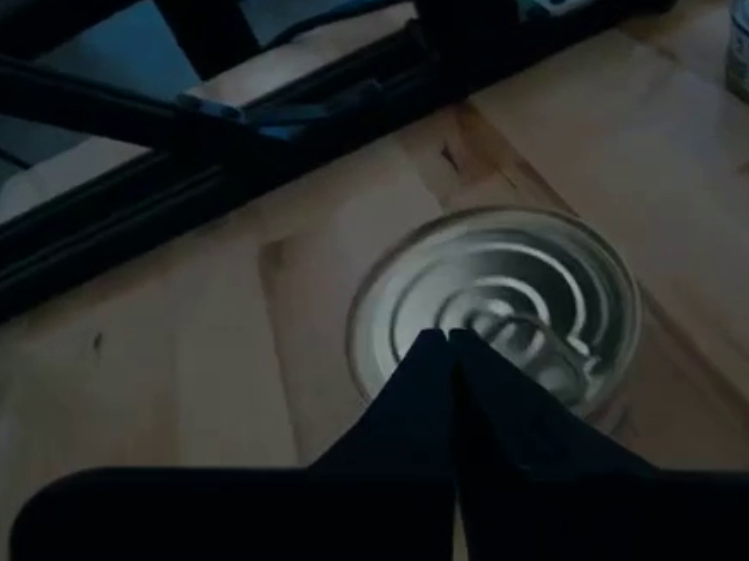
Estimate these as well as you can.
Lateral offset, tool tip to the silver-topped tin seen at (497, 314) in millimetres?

Close to 19 millimetres to the right.

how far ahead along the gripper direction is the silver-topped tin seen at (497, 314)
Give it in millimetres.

Something like 47 millimetres.

